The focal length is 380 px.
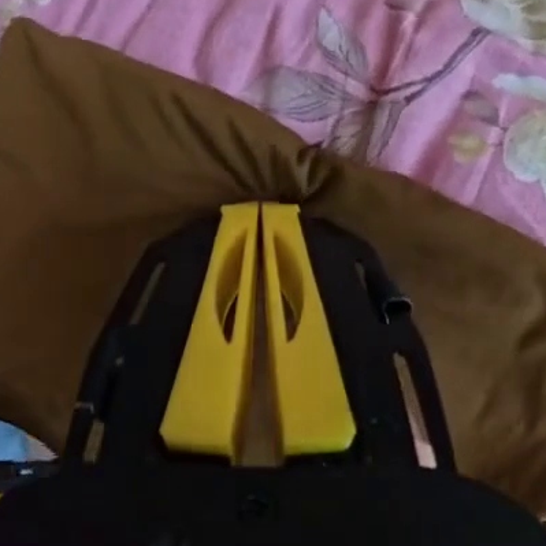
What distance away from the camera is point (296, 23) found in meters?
0.159

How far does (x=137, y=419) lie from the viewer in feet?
0.214

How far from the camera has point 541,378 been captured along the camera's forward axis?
0.140m

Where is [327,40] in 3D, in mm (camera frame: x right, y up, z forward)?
(27, 107, 156)

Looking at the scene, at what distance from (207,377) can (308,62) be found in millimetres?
148

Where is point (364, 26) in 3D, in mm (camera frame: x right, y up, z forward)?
(44, 112, 151)

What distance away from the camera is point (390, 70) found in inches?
5.85

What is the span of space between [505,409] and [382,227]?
9.7 centimetres

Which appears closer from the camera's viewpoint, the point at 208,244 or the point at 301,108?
the point at 208,244

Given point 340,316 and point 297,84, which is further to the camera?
point 297,84

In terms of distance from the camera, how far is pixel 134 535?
0.046 metres

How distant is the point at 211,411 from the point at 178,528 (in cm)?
2.3

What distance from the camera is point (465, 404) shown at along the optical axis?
0.489ft

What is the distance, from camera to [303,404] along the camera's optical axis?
0.226 ft

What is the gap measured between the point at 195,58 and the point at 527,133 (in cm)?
16.4

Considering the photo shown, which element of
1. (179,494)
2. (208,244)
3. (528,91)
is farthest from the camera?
(528,91)

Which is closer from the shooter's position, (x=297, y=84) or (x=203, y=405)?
(x=203, y=405)

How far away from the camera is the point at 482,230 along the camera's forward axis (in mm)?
139

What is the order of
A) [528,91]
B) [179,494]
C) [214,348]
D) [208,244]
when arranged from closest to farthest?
[179,494], [214,348], [208,244], [528,91]

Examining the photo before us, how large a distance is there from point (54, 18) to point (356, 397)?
0.281 m

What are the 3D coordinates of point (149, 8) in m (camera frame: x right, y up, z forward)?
(-0.072, 0.150, 0.180)

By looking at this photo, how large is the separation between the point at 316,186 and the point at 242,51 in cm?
8.1

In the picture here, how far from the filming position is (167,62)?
178mm
